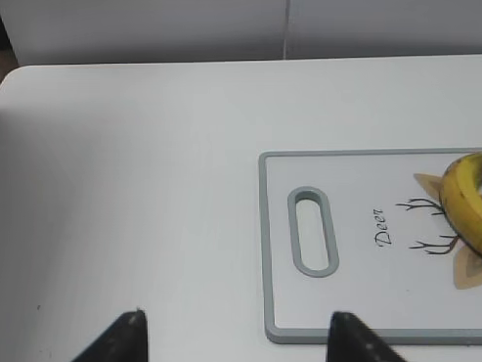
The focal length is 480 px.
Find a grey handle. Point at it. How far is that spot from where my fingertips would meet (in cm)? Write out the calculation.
Where the fingertips would meet: at (236, 350), depth: about 12.0 cm
Grey handle: at (306, 193), depth: about 48.9 cm
Ahead = object depth - fingertip depth = 48.9 - 12.0 = 36.9 cm
Right of the fingertips: about 7.8 cm
Down from the fingertips: about -6.0 cm
Straight-line distance = sqrt(ahead^2 + right^2 + down^2) = sqrt(36.9^2 + 7.8^2 + (-6.0)^2) = 38.2 cm
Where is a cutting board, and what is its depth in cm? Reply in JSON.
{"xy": [395, 266], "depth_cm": 42.4}
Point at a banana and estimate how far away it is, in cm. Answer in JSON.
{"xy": [480, 227], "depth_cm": 41.5}
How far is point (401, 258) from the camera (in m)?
0.43
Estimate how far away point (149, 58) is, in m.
0.71
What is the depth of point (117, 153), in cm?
55.5
